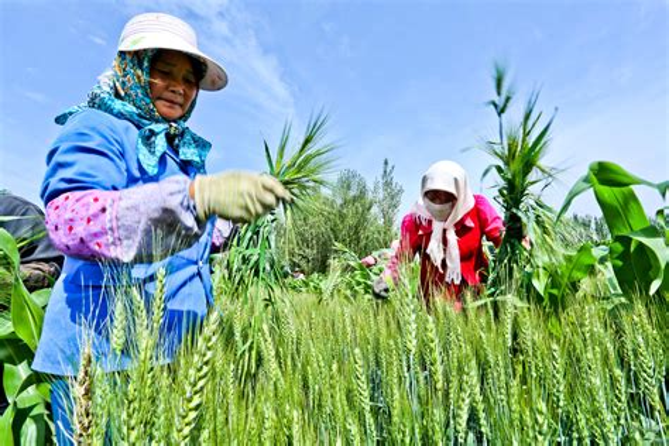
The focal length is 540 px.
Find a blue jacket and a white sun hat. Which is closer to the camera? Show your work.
Blue jacket: at (98, 281), depth ~ 117.6 cm
White sun hat: at (170, 40), depth ~ 131.0 cm
Compare the depths: 117.6 < 131.0
Closer: blue jacket
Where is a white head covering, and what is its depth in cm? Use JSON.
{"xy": [441, 222], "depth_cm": 270.0}
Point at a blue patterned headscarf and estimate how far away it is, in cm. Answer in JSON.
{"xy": [143, 112], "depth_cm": 132.7}
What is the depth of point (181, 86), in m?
1.372
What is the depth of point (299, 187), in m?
1.606
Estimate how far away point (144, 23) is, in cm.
136.0
